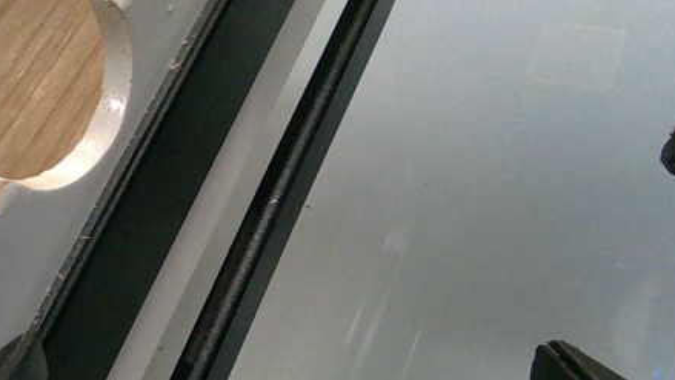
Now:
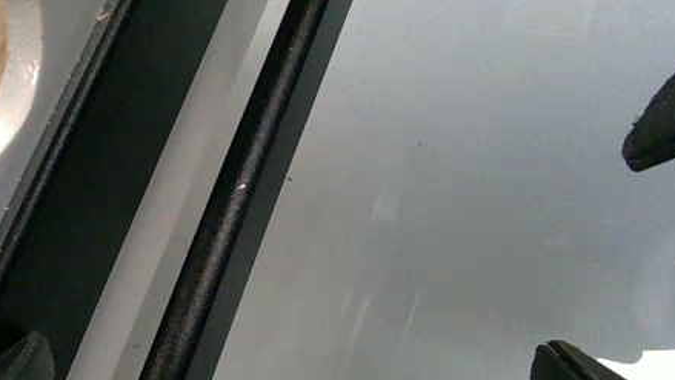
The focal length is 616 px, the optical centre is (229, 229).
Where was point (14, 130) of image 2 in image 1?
[105, 148]
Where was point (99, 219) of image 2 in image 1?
[159, 221]
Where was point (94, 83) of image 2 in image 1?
[165, 116]
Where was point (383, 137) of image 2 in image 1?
[394, 174]
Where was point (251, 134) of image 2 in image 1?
[283, 162]
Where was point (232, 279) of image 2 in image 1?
[263, 271]
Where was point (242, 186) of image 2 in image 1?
[274, 201]
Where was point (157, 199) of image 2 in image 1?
[202, 210]
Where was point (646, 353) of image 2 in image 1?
out of view
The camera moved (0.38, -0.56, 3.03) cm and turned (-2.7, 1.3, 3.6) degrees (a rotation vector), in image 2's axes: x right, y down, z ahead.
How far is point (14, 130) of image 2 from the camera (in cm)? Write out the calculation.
Match in image 1: (105, 148)
Lens distortion: small
Without the rotation = (105, 148) rotated by (2.7, -1.3, -3.6) degrees = (84, 126)
Disparity in x = 84 - 14 = 70 px
Pixels from centre = 84 - 229 = -145 px
Depth = (focal length * move right - pixels from centre * move ahead) / disparity = (616 * 0.38 - (-145) * 3.03) / 70 = (234.08 - (-439.35)) / 70 = 673.43 / 70 = 9.6 cm
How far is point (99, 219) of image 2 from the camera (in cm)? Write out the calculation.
Match in image 1: (159, 221)
Lens distortion: small
Without the rotation = (159, 221) rotated by (2.7, -1.3, -3.6) degrees = (143, 197)
Disparity in x = 143 - 99 = 44 px
Pixels from centre = 143 - 229 = -86 px
Depth = (focal length * move right - pixels from centre * move ahead) / disparity = (616 * 0.38 - (-86) * 3.03) / 44 = (234.08 - (-260.58)) / 44 = 494.66 / 44 = 11.2 cm
